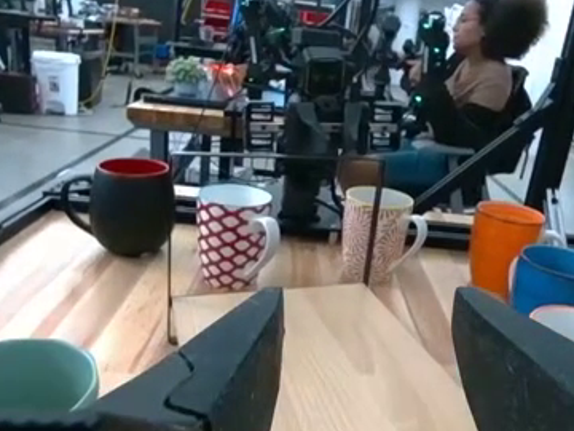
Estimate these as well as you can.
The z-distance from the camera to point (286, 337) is 0.44 m.
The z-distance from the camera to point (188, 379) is 0.07 m.
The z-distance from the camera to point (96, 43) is 5.95 m.
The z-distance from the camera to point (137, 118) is 1.80 m.
